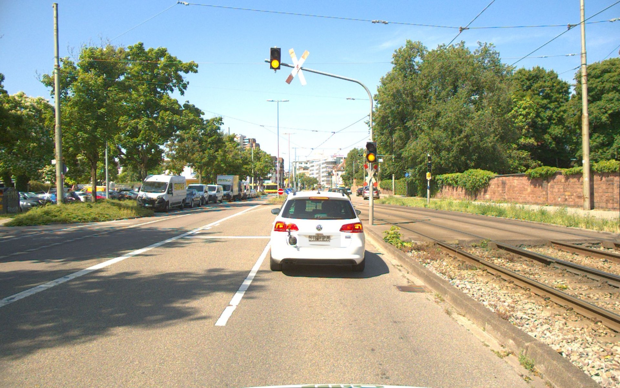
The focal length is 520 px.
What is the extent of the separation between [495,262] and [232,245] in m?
6.68

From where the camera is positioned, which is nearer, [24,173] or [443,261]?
[443,261]

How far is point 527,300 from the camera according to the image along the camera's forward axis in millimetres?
7147

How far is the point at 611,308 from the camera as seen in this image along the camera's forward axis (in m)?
6.74

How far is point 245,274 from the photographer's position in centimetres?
923

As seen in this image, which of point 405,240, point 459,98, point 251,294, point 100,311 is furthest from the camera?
point 459,98

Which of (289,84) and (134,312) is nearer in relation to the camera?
(134,312)

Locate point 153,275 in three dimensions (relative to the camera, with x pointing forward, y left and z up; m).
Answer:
(9.13, 2.82, -1.41)

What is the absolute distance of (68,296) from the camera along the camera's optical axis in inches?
291

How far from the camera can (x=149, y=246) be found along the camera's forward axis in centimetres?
1353

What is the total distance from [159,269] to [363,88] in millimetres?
12381

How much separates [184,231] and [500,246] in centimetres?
1067

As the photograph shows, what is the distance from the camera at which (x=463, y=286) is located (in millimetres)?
8196

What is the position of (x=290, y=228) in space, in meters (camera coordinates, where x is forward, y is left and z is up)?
(9.17, 0.43, -0.62)

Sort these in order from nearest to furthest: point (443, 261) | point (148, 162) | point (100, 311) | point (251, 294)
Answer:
point (100, 311), point (251, 294), point (443, 261), point (148, 162)

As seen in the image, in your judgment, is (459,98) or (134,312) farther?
(459,98)

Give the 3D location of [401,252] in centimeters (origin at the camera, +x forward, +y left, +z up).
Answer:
(1161, -193, -130)

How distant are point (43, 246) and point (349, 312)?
37.6 ft

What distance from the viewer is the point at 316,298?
733cm

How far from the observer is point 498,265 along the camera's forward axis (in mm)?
10452

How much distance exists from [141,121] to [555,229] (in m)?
32.4

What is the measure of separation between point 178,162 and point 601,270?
4649cm

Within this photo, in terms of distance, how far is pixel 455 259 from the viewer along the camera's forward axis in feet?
38.2
